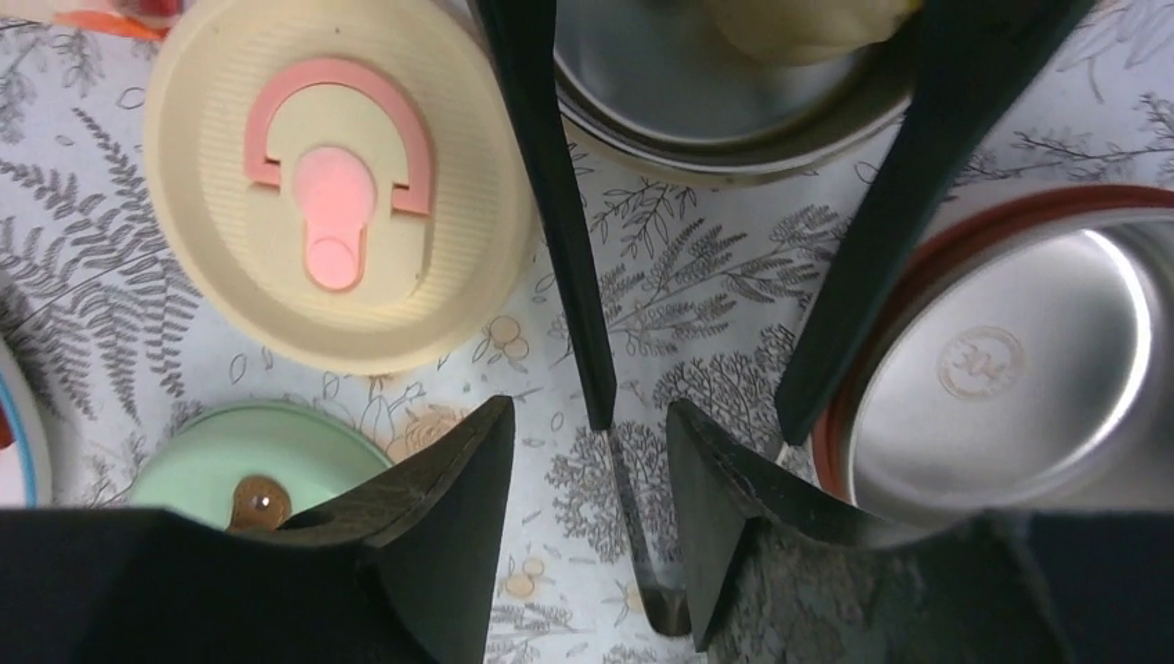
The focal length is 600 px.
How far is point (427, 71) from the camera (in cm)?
15.9
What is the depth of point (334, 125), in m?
0.17
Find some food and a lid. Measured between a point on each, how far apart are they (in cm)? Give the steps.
Food: pixel (784, 31), depth ≈ 12.3 cm
Lid: pixel (274, 443), depth ≈ 20.1 cm
Difference across the image ≈ 17.7 cm
Depth difference = 20.1 − 12.3 = 7.8 cm
Distance = √(difference across the image² + depth difference²) = √(17.7² + 7.8²) = 19.3 cm
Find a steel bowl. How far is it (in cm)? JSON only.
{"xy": [1000, 407], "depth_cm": 18.7}
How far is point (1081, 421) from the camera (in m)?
0.18
